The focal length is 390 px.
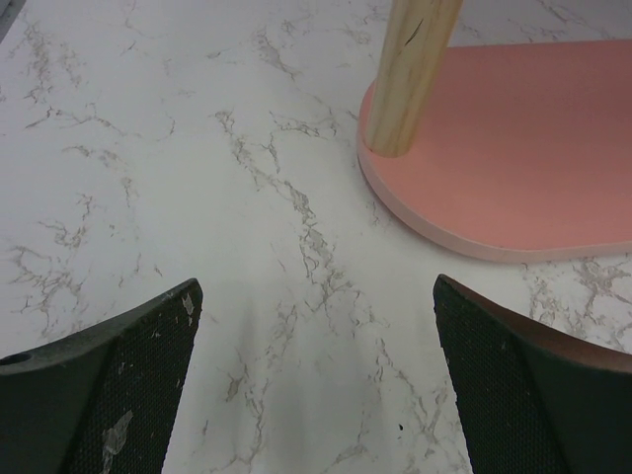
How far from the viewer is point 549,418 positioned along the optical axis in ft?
0.25

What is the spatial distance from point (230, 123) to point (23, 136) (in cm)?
15.1

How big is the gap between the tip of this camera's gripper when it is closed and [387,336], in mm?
84

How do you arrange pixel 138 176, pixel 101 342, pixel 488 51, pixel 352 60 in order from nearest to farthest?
pixel 101 342 → pixel 138 176 → pixel 488 51 → pixel 352 60

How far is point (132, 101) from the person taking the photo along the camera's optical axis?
0.988ft

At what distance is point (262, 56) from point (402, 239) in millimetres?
206

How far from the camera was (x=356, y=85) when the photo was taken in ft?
1.04

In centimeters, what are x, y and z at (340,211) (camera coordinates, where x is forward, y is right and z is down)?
(25.5, 1.2, -1.7)

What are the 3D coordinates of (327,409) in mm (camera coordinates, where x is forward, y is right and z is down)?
(196, 3, 87)

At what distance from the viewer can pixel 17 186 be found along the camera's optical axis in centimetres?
25.9

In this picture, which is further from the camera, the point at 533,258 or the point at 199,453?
the point at 533,258

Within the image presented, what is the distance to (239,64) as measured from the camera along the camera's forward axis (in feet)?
1.07

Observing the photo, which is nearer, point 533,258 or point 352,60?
point 533,258

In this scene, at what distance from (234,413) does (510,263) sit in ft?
0.60

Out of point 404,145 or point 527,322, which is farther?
point 404,145

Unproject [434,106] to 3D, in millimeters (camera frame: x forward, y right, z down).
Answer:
(266, 77, -91)

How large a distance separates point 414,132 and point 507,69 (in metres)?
0.12

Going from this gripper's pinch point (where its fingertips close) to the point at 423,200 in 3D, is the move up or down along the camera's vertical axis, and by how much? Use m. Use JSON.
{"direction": "up", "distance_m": 0.041}

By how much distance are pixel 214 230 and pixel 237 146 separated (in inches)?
2.80

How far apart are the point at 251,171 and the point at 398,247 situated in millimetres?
113

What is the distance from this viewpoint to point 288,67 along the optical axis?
12.78 inches

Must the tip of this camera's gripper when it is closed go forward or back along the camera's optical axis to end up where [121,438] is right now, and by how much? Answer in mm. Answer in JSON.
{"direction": "back", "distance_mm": 57}

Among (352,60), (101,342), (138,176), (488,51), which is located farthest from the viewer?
(352,60)

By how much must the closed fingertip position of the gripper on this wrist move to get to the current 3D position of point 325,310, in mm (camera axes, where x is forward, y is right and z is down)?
(73, 4, 23)

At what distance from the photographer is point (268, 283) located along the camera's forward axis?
229 millimetres

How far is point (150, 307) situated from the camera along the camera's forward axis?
0.381 ft

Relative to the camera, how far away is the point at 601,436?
0.207ft
